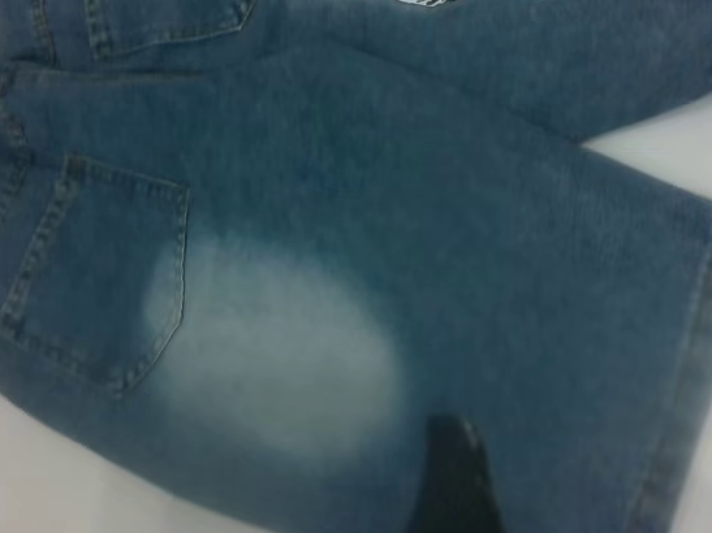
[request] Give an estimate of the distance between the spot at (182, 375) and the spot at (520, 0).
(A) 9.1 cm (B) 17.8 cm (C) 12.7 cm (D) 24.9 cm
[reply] (D)
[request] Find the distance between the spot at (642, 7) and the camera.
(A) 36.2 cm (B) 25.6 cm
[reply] (A)
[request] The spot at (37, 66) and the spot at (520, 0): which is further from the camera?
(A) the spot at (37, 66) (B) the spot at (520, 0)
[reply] (A)
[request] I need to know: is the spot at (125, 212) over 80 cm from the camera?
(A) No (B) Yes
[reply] (A)
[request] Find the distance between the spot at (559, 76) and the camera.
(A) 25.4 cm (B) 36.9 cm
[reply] (B)
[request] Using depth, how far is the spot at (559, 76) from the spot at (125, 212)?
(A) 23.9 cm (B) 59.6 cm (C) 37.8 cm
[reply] (A)
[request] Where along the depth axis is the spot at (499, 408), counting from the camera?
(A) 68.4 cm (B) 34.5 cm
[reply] (B)
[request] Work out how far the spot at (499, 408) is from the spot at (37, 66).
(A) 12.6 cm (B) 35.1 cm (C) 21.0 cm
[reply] (B)
